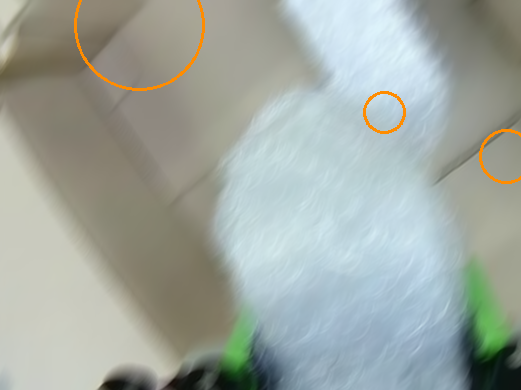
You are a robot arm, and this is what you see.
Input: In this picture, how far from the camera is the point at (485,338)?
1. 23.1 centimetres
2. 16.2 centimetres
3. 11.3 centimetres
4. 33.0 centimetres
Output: 3.
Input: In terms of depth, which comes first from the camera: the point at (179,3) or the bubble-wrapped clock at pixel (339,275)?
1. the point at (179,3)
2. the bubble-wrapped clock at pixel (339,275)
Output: 2.
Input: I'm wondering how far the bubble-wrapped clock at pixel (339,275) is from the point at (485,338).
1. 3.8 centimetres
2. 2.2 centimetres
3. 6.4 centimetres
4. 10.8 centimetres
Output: 1.
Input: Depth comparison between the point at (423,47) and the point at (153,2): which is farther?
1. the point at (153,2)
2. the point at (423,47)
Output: 1.
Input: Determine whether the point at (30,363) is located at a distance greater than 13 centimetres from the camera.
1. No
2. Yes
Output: 2.
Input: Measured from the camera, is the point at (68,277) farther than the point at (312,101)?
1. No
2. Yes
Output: 2.
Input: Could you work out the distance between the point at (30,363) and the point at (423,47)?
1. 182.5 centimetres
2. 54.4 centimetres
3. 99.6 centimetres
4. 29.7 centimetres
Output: 4.
